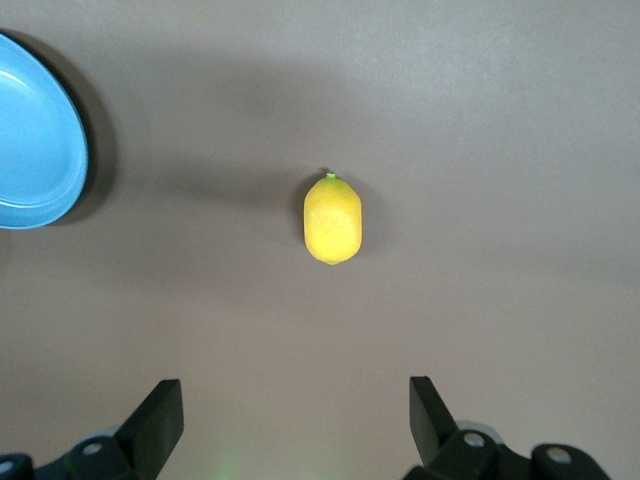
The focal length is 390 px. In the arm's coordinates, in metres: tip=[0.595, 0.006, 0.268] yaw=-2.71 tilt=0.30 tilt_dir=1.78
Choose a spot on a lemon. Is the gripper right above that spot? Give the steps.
Lemon: at (332, 204)
Going straight down, the gripper lands at: (323, 215)
Gap right in the picture: about 0.008 m
Gap up in the picture: about 0.011 m
Picture right, in the arm's axes = (cos(yaw), sin(yaw)) = (cos(-2.71), sin(-2.71)) = (-0.908, -0.418)
Picture up, in the arm's axes = (-sin(yaw), cos(yaw)) = (0.418, -0.908)
Move = gap right * picture right + gap up * picture up = 0.008 * (-0.908, -0.418) + 0.011 * (0.418, -0.908) = (-0.003, -0.013) m
Target = tip + move = (0.595, 0.006) + (-0.003, -0.013) = (0.592, -0.007) m
Distance to move = sqrt((-0.003)^2 + (-0.013)^2) = 0.013 m
Lined up (within 0.02 m)? 0.013 < 0.02, so yes
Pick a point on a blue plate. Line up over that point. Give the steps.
Blue plate: at (43, 139)
Going straight down, the gripper lands at: (323, 215)
Gap right in the picture: about -0.285 m
Gap up in the picture: about 0.064 m
Picture right, in the arm's axes = (cos(yaw), sin(yaw)) = (cos(-2.71), sin(-2.71)) = (-0.908, -0.418)
Picture up, in the arm's axes = (-sin(yaw), cos(yaw)) = (0.418, -0.908)
Move = gap right * picture right + gap up * picture up = -0.285 * (-0.908, -0.418) + 0.064 * (0.418, -0.908) = (0.286, 0.061) m
Target = tip + move = (0.595, 0.006) + (0.286, 0.061) = (0.881, 0.067) m
Distance to move = sqrt(0.286^2 + 0.061^2) = 0.292 m
Lined up already (within 0.02 m)? 0.292 >= 0.02, so no
